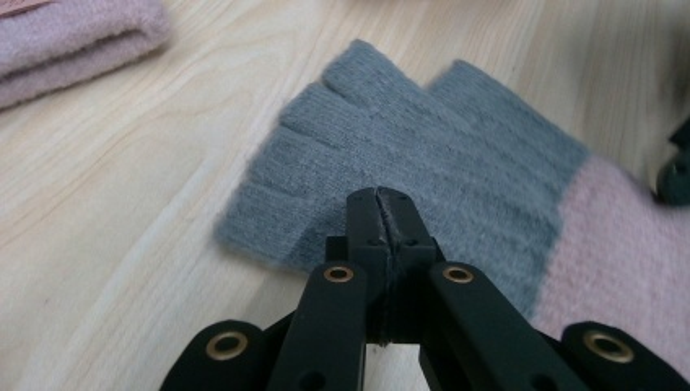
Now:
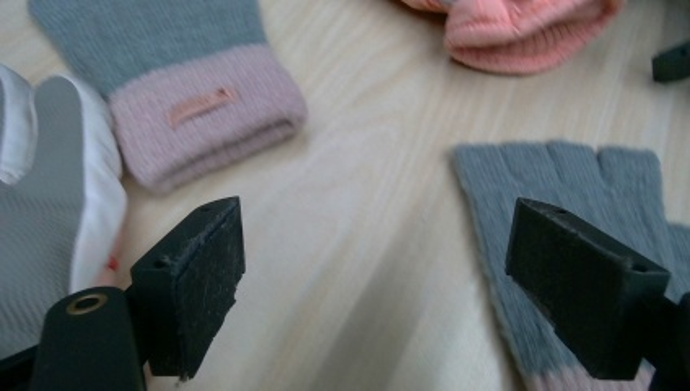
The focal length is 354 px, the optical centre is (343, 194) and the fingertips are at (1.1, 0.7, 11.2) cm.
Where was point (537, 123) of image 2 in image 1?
[450, 44]
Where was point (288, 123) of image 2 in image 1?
[141, 33]
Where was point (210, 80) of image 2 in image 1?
out of view
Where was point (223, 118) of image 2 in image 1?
[45, 20]
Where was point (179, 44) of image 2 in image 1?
out of view
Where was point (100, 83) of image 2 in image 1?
out of view
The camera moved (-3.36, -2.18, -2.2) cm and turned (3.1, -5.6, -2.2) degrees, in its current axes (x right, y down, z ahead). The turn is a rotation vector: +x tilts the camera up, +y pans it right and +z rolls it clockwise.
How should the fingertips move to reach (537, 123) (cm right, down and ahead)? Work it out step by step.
Same point in image 1: (450, 44)
Lens distortion: small
Corrected for the turn = (450, 44) rotated by (-3.1, 5.6, 2.2) degrees = (492, 66)
Disparity in y = 66 - 123 = -57 px
Pixels from centre = 66 - 194 = -128 px
Depth = (focal length * move down - pixels from centre * move ahead) / disparity = (354 * (-2.18) - (-128) * (-2.2)) / (-57) = (-771.72 - 281.6) / (-57) = -1053.32 / (-57) = 18.5 cm
Right of the camera ≈ 10.3 cm
Down from the camera ≈ -3.8 cm
Offset = (right, down, depth) - fingertips = (10.3, -3.8, 18.5) - (1.1, 0.7, 11.2) = (9.2, -4.5, 7.3) cm
Between the fingers? no
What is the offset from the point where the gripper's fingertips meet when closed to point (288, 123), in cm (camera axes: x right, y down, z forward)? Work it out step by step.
Same point in image 1: (141, 33)
Lens distortion: small
Corrected for the turn = (141, 33) rotated by (-3.1, 5.6, 2.2) degrees = (194, 56)
Disparity in x = 194 - 288 = -94 px
Pixels from centre = 194 - 343 = -149 px
Depth = (focal length * move right - pixels from centre * move ahead) / disparity = (354 * (-3.36) - (-149) * (-2.2)) / (-94) = (-1189.44 - 327.8) / (-94) = -1517.24 / (-94) = 16.1 cm
Right of the camera = (x - centre x) * depth / focal length = (288 - 343) * 16.1 / 354 = -2.5 cm
Down from the camera = (y - centre y) * depth / focal length = (123 - 194) * 16.1 / 354 = -3.2 cm
Offset = (right, down, depth) - fingertips = (-2.5, -3.2, 16.1) - (1.1, 0.7, 11.2) = (-3.6, -3.9, 4.9) cm
Between the fingers? no
